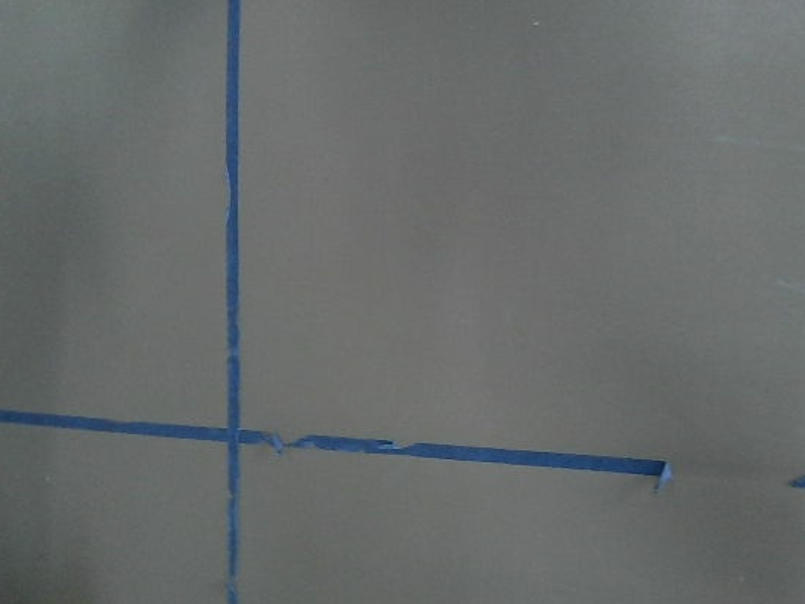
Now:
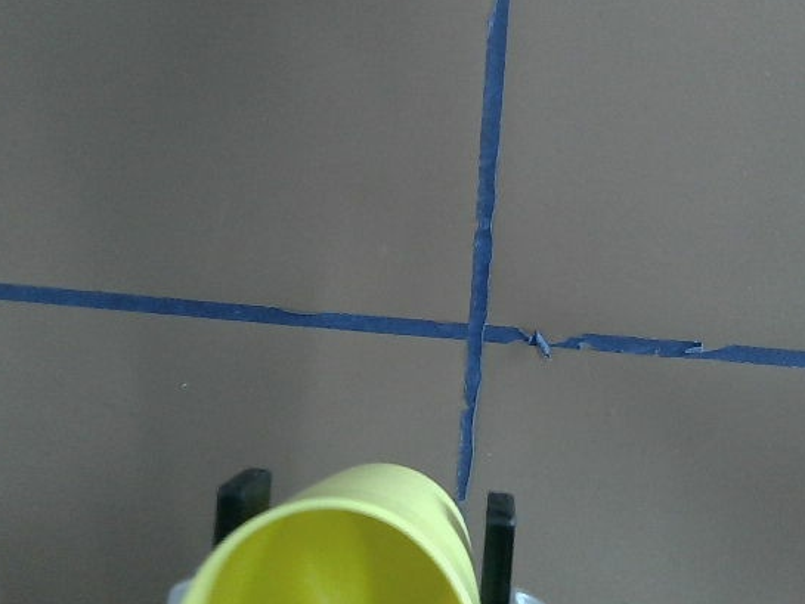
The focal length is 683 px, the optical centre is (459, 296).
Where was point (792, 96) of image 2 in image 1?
[434, 248]
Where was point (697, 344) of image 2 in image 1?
[391, 442]
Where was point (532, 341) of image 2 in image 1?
[270, 442]
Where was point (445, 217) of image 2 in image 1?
[208, 349]
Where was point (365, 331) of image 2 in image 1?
[160, 436]
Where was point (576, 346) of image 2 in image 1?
[303, 445]
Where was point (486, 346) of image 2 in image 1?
[241, 447]
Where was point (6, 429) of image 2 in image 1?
out of view
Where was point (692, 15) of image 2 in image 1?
[357, 198]
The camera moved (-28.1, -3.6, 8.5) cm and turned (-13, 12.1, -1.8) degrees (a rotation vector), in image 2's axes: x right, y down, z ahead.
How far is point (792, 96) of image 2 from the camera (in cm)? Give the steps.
Same point in image 1: (434, 248)
Lens distortion: small
Without the rotation = (434, 248) rotated by (13, -12.1, 1.8) degrees = (285, 79)
Disparity in x = 285 − 792 = -507 px
Pixels from centre = 285 − 459 = -174 px
Depth = (focal length × move right − pixels from centre × move ahead) ÷ disparity = (683 × (-28.1) − (-174) × 8.5) ÷ (-507) = (-19192.3 − (-1479)) ÷ (-507) = -17713.3 ÷ (-507) = 34.9 cm
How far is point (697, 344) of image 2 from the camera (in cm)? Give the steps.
Same point in image 1: (391, 442)
Lens distortion: small
Without the rotation = (391, 442) rotated by (13, -12.1, 1.8) degrees = (240, 283)
Disparity in x = 240 − 697 = -457 px
Pixels from centre = 240 − 459 = -219 px
Depth = (focal length × move right − pixels from centre × move ahead) ÷ disparity = (683 × (-28.1) − (-219) × 8.5) ÷ (-457) = (-19192.3 − (-1861.5)) ÷ (-457) = -17330.8 ÷ (-457) = 37.9 cm
